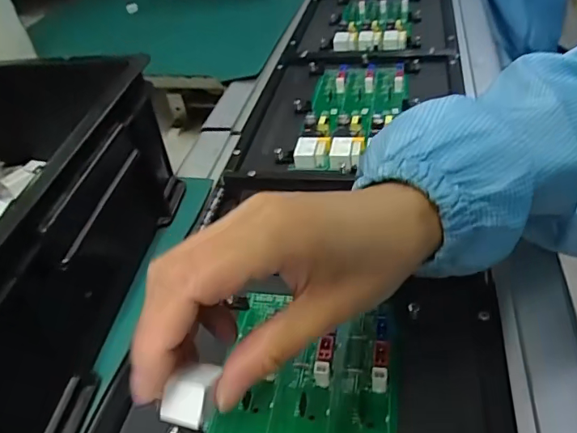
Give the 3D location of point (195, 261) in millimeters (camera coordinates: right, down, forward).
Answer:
(-30, 15, 156)

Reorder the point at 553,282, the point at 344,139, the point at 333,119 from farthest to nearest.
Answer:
the point at 333,119 → the point at 344,139 → the point at 553,282

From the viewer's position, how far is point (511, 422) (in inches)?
10.75

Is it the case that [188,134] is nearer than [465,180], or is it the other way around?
[465,180]

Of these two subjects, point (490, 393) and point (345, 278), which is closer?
point (345, 278)

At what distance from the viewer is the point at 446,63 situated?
1.934ft

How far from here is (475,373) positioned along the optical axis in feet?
0.95

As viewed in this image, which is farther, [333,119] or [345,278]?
[333,119]

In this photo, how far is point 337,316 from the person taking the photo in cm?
18.5

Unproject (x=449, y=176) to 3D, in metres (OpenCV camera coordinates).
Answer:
(0.074, -0.019, 0.213)

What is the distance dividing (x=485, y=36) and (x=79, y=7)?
110.5cm

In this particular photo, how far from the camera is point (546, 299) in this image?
310 mm

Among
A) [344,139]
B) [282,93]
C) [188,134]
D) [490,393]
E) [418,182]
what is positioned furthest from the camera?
[188,134]

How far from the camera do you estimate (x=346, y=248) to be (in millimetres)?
177

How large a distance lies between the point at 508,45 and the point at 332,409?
3.540ft

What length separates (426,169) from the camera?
212 millimetres

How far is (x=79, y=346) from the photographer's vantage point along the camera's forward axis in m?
0.36

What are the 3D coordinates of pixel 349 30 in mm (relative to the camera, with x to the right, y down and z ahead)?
(91, -279, 700)

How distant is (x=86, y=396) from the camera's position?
0.939ft

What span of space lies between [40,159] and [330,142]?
264 millimetres

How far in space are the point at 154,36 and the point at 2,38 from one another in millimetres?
789

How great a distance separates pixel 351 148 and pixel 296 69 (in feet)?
0.76

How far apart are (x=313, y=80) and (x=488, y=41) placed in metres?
0.63
